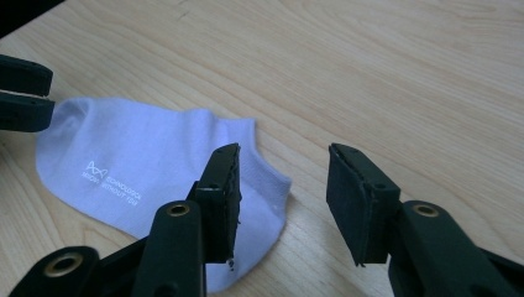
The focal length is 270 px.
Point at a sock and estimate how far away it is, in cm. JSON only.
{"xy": [124, 150], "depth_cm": 17.2}
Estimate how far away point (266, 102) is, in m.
0.178
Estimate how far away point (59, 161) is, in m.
0.172
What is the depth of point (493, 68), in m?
0.162
